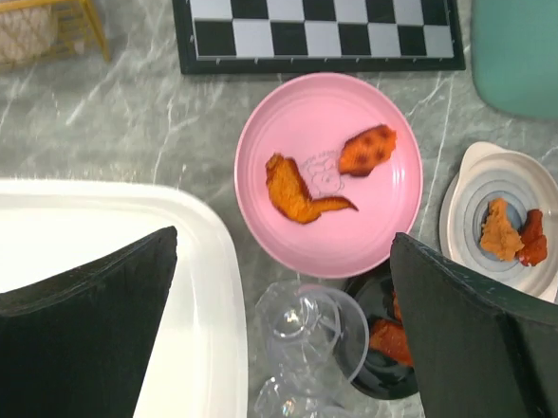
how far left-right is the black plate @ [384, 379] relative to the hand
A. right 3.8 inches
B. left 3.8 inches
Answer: A. right 3.8 inches
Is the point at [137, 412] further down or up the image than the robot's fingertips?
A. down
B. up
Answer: A. down
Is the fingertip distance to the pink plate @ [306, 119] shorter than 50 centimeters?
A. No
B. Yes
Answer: B. Yes
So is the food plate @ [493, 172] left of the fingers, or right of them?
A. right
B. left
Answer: A. right
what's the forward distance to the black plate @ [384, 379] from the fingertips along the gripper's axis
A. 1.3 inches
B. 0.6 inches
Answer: B. 0.6 inches
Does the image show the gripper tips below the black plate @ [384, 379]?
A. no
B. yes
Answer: A. no
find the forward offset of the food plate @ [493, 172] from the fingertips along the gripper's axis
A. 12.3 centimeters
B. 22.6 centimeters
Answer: B. 22.6 centimeters
